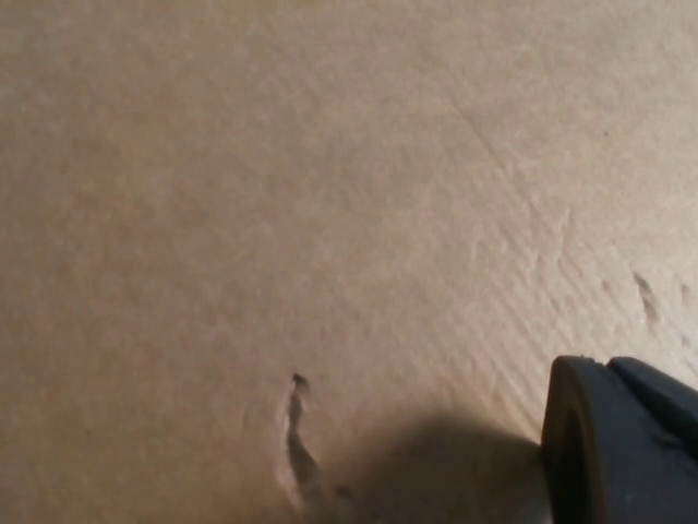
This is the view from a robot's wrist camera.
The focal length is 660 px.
**Work out how far the spot at pixel x=614, y=382 is from the spot at pixel x=682, y=403. Give it in cm. Tell me briefly.**
approx 1.2 centimetres

**The spot at pixel x=534, y=489 is how far from the spot at pixel x=614, y=442, in cm? Tell me briefly.**
Roughly 3.8 centimetres.

**What's the depth to the spot at pixel x=614, y=442, in cm? Tell me briefly.**
Close to 8.9 centimetres.

